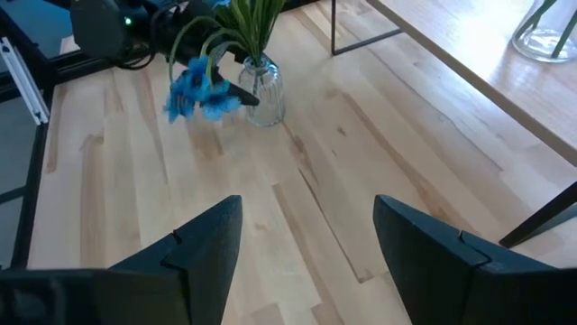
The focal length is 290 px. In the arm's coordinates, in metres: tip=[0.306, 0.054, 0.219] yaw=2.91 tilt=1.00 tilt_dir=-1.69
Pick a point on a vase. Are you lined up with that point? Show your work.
Vase: at (262, 88)
Where the gripper would land if it went straight down: (337, 314)
Offset right in the picture ≈ -0.074 m
Offset up in the picture ≈ 0.266 m
Picture right, in the arm's axes = (cos(yaw), sin(yaw)) = (cos(2.91), sin(2.91)) = (-0.973, 0.230)
Picture up, in the arm's axes = (-sin(yaw), cos(yaw)) = (-0.230, -0.973)
Move = offset right · picture right + offset up · picture up = -0.074 · (-0.973, 0.230) + 0.266 · (-0.230, -0.973) = (0.011, -0.276) m
Target = tip + move = (0.306, 0.054) + (0.011, -0.276) = (0.317, -0.222) m
Distance to move = √(0.011² + (-0.276)²) = 0.276 m
Lined up (within 0.02 m)? 0.276 ≥ 0.02, so no
